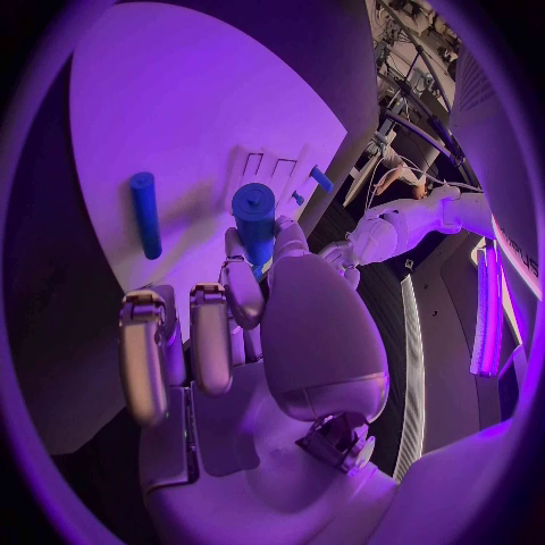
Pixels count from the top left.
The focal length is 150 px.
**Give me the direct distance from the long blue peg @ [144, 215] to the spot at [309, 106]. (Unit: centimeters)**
17.5

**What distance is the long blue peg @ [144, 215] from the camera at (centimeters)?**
6.9

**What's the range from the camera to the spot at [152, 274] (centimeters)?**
11.9

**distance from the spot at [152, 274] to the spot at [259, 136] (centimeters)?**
13.9

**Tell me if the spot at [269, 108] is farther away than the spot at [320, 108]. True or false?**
False.

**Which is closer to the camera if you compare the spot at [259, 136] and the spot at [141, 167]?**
spot at [141, 167]

